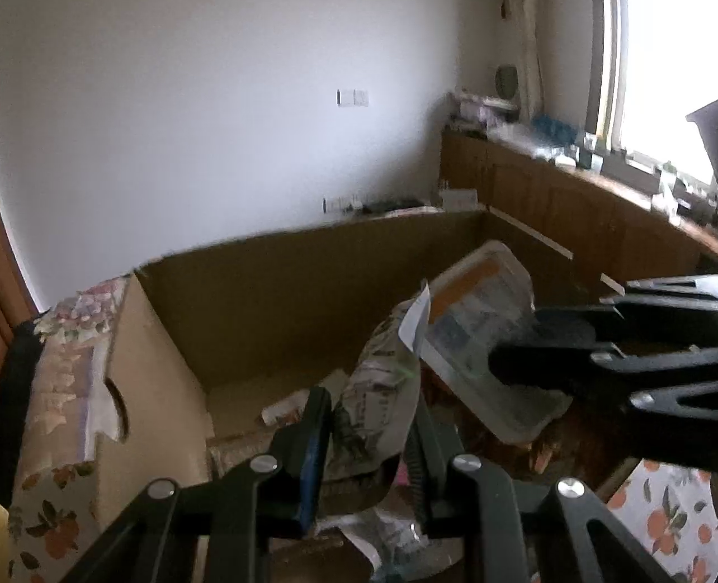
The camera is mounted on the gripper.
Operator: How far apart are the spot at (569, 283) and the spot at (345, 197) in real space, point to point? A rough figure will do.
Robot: About 1789 millimeters
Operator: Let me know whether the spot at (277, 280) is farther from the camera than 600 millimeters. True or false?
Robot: False
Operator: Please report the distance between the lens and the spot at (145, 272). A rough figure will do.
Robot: About 205 millimeters
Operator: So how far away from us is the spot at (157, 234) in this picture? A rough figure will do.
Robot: About 1552 millimeters
